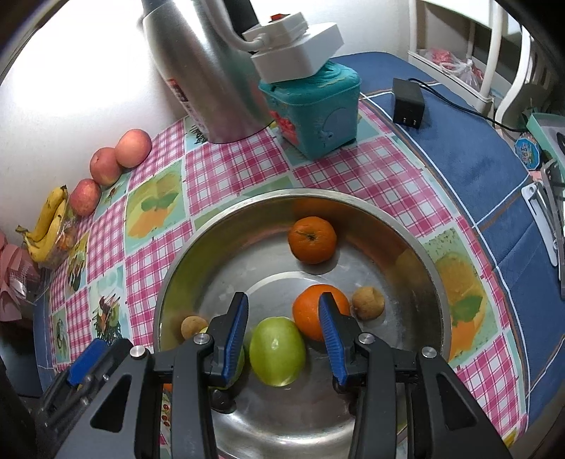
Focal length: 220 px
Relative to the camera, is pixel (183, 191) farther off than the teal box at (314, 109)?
Yes.

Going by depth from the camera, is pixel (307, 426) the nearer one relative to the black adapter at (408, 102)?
Yes.

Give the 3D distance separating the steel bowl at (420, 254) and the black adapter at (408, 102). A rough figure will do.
18 centimeters.

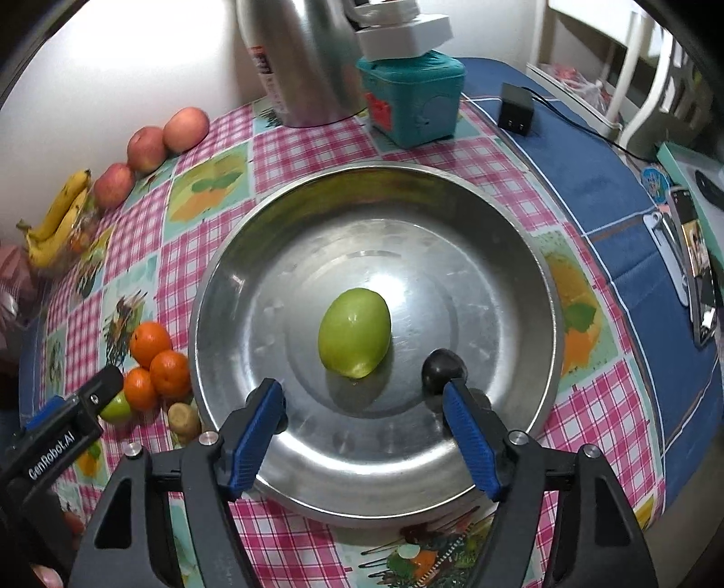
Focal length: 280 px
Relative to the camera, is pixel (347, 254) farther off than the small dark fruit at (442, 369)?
Yes.

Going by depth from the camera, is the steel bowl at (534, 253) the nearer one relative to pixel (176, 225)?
Yes.

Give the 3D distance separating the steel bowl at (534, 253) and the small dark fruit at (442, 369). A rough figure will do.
9 centimeters.

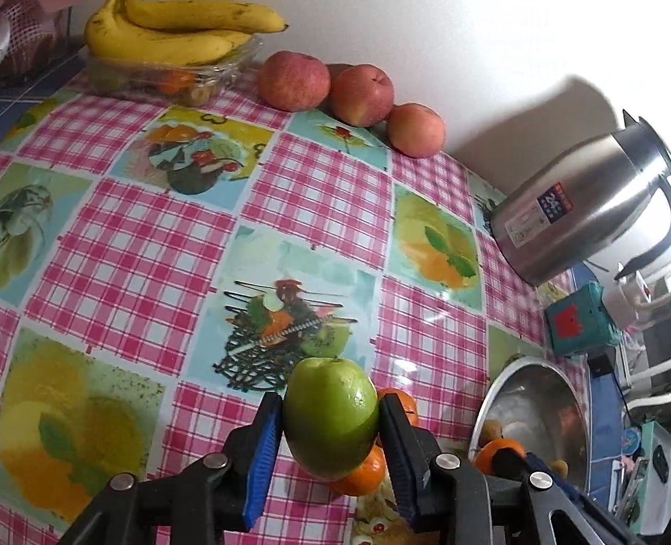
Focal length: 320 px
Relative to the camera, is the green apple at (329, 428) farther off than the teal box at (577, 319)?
No.

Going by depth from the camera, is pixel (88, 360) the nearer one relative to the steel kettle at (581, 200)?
Yes.

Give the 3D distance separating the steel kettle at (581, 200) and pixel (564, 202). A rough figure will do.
2 centimeters.

